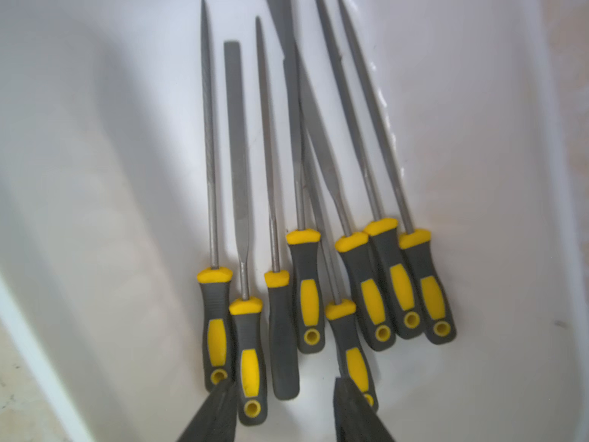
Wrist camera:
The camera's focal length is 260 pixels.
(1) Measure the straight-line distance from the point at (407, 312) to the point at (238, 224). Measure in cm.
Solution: Looks like 9.4 cm.
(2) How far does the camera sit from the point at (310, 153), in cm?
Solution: Maybe 13.0 cm.
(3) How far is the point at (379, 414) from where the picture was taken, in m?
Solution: It's 0.143 m away.
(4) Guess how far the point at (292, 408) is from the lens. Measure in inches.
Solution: Roughly 5.4 in from the viewpoint.
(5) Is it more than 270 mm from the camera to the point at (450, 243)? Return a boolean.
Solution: false
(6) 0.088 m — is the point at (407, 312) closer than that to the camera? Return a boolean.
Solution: false
